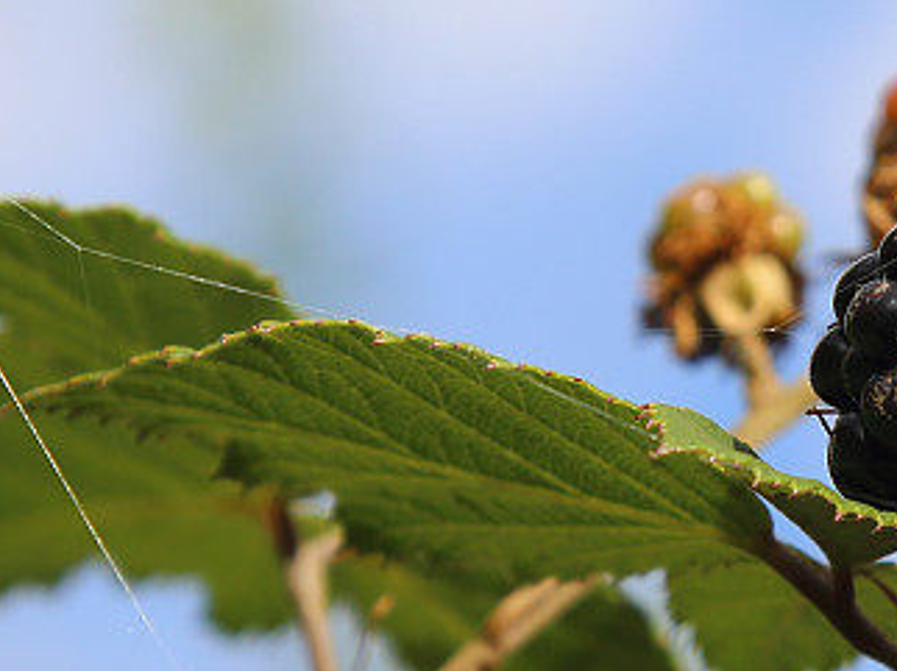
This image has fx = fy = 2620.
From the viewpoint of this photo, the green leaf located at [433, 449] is sixteen centimetres away.
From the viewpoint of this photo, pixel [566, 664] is twenty-two centimetres away.
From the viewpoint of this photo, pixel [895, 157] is twenty-one centimetres away.
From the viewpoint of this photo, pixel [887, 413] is fourteen centimetres away.
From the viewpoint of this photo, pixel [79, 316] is nineteen centimetres away.
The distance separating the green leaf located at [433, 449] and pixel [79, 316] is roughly five centimetres.
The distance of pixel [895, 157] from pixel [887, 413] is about eight centimetres.
